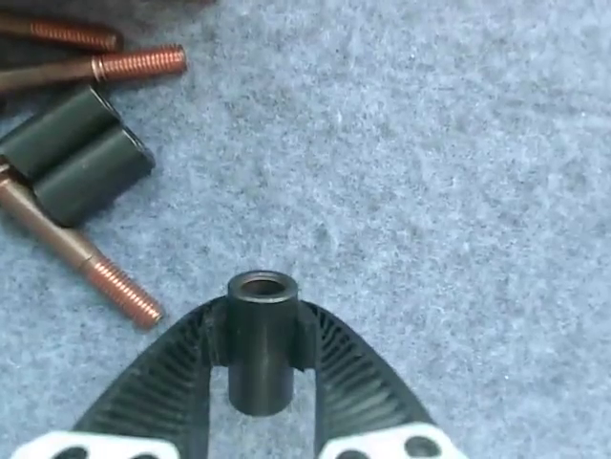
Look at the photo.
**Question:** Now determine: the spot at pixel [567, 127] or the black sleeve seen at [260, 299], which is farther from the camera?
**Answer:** the spot at pixel [567, 127]

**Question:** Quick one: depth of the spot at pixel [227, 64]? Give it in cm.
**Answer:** roughly 15.2 centimeters

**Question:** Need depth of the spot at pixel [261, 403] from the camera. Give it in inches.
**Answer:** roughly 4.5 inches

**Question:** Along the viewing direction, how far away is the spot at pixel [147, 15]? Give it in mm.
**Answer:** roughly 152 millimeters

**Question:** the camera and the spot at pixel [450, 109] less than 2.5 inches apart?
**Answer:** no

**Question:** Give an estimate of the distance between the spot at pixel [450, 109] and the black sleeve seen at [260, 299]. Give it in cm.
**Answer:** roughly 9.7 centimeters

